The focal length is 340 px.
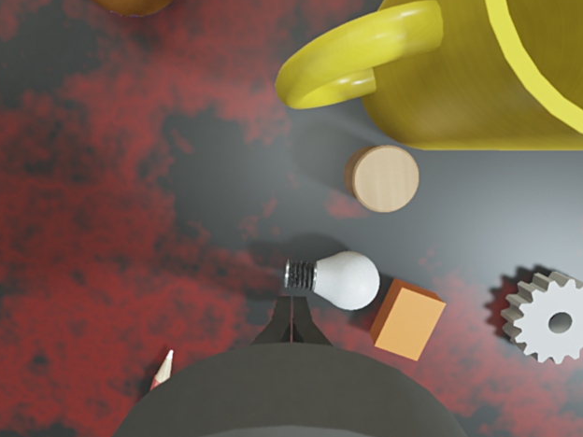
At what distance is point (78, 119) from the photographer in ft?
0.528

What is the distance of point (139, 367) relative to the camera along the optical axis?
0.187 meters

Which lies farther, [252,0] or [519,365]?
[519,365]

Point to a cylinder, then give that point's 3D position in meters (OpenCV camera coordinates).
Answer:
(381, 177), at (0.037, -0.017, 0.139)

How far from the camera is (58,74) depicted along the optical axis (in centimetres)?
15.7

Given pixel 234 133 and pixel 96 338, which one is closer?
pixel 234 133

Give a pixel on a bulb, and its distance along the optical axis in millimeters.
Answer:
[336,278], 151 millimeters

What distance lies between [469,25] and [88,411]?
0.243 m

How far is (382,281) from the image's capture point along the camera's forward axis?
0.176 m

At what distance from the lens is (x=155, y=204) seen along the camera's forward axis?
0.169 m

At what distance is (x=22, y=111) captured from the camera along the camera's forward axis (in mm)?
160

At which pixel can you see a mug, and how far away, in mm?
[459, 71], 72 mm

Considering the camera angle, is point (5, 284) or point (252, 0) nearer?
point (252, 0)

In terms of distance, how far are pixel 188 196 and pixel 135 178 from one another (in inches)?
1.05

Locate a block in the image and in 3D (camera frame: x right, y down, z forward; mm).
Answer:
(405, 319), at (56, 50, 167)

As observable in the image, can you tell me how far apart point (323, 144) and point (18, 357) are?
199 mm

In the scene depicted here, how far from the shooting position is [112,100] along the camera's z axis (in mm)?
159

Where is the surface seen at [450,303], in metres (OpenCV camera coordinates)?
(0.083, 0.045, 0.179)

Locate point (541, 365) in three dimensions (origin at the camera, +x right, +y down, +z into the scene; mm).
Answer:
(136, 80, 186)

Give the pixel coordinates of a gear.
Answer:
(538,310)

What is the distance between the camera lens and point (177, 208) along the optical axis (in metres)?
0.169

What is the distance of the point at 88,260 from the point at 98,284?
1.4 centimetres
